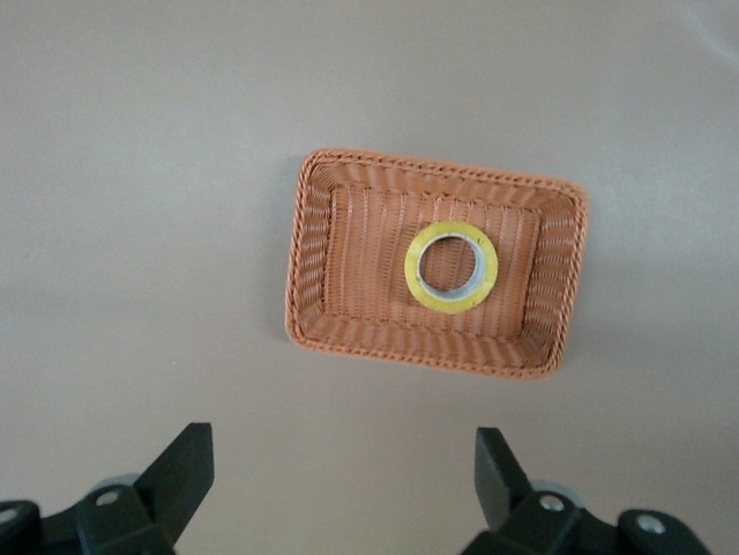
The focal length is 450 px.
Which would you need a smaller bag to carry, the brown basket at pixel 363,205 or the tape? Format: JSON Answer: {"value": "the tape"}
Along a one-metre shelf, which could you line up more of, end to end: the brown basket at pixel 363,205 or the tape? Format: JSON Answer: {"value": "the tape"}
